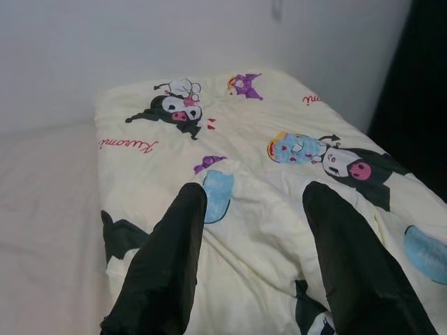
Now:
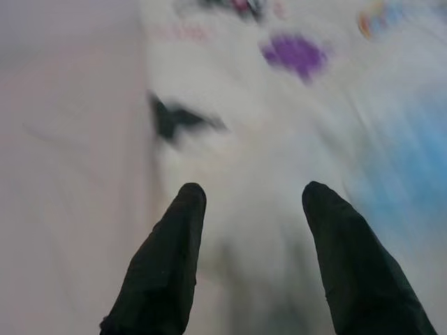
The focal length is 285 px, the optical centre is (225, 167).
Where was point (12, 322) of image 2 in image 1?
out of view
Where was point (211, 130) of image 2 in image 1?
hidden
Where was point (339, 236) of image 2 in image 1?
on the gripper
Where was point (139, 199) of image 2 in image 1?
[85, 308]
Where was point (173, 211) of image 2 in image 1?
on the gripper
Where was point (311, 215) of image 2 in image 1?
on the gripper
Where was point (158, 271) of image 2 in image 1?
on the gripper
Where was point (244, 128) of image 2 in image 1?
hidden
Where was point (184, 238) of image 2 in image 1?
on the gripper
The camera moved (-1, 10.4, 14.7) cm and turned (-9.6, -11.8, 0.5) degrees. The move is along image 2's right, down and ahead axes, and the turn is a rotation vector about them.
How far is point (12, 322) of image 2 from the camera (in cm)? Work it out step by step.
Match in image 1: out of view, so can't triangulate
Estimated depth ≈ 30.7 cm
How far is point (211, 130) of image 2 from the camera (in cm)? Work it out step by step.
Match in image 1: hidden, so can't triangulate
Estimated depth ≈ 34.7 cm
